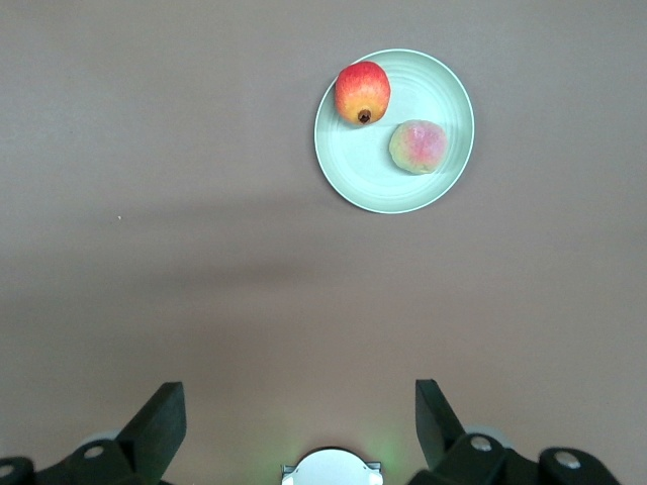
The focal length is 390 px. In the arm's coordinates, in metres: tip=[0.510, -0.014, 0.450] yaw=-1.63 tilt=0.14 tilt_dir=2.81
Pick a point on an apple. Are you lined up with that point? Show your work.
Apple: pixel (362, 86)
Spot straight below the gripper: (326, 210)
Error right in the picture ≈ 0.049 m
Error up in the picture ≈ 0.168 m
Picture right, in the arm's axes = (cos(yaw), sin(yaw)) = (cos(-1.63), sin(-1.63)) = (-0.059, -0.998)
Picture up, in the arm's axes = (-sin(yaw), cos(yaw)) = (0.998, -0.059)
Move = error right × picture right + error up × picture up = 0.049 × (-0.059, -0.998) + 0.168 × (0.998, -0.059) = (0.165, -0.059) m
Target = tip + move = (0.510, -0.014) + (0.165, -0.059) = (0.675, -0.073) m
Length of the move = √(0.165² + (-0.059)²) = 0.175 m
Lined up (within 0.02 m)? 0.175 ≥ 0.02, so no
